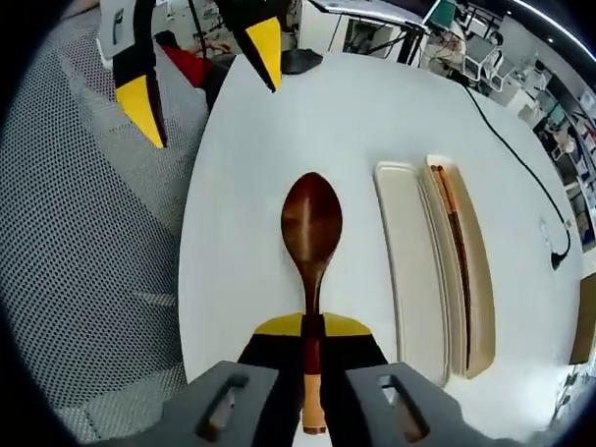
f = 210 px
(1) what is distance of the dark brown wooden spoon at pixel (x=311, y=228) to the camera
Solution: 13.2 cm
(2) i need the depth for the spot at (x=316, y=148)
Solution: 21.3 cm
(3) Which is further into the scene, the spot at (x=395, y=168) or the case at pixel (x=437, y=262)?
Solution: the spot at (x=395, y=168)
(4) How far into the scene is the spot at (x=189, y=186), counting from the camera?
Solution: 21.3 cm
